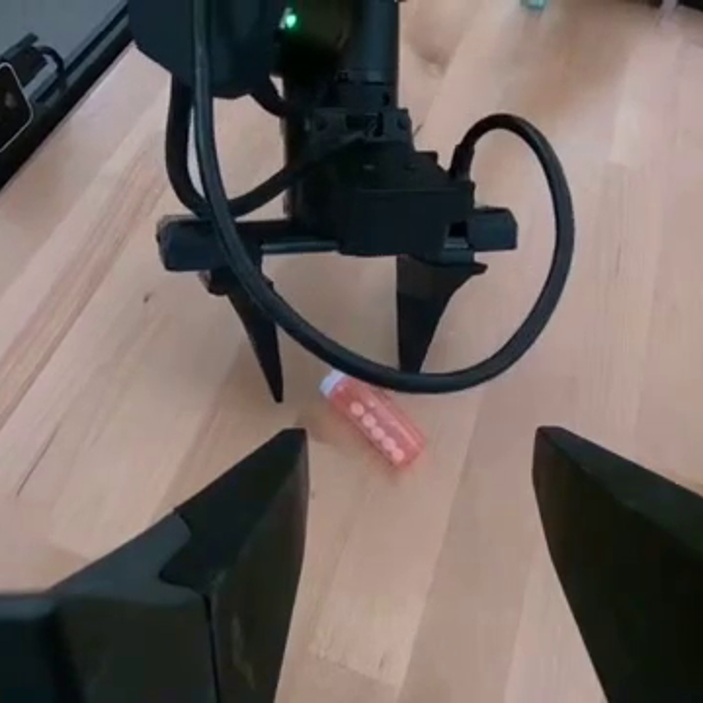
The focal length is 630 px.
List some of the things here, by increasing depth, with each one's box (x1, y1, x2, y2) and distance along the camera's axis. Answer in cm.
1. black metal stand: [156, 207, 517, 402], 34.2 cm
2. red tube: [320, 371, 426, 469], 35.7 cm

